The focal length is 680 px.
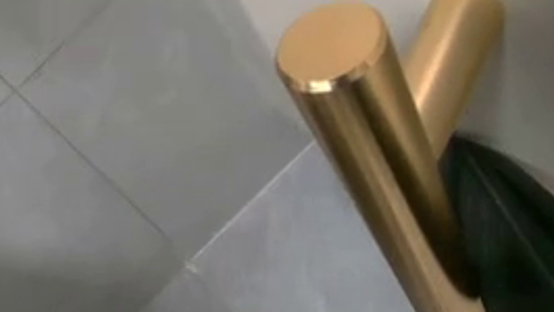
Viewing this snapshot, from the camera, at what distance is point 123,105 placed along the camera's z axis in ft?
2.339

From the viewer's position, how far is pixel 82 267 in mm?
802

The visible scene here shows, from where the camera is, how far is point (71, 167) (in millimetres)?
712

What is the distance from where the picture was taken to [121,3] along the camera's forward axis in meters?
0.649

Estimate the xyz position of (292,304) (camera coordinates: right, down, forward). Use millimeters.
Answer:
(14, 180, 839)

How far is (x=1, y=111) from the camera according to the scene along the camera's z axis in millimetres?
624

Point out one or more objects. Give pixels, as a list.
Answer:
- handle (405, 200)

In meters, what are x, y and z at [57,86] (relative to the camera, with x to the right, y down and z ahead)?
(-0.217, -0.070, 0.649)

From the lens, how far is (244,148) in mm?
864

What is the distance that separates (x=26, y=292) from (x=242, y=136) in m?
0.324

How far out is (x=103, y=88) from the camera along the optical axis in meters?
0.684

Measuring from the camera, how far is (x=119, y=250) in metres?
0.827
